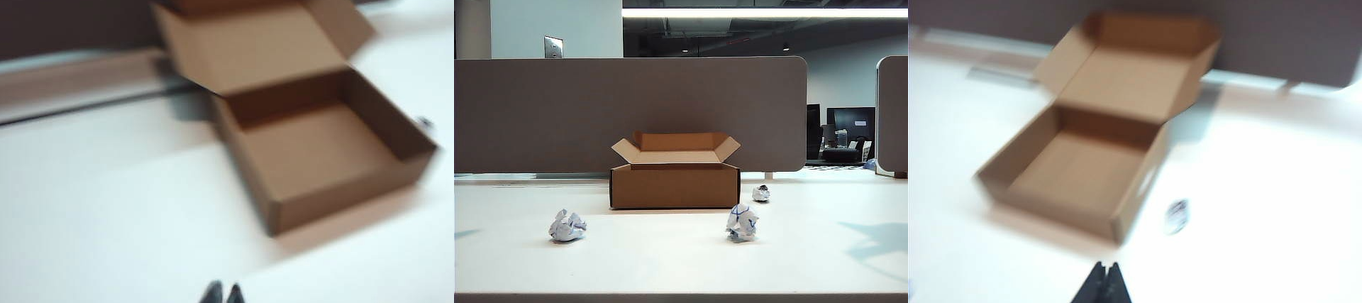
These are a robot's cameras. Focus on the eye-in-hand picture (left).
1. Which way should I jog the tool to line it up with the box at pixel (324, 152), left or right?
right
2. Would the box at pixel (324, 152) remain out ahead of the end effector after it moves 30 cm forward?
Yes.
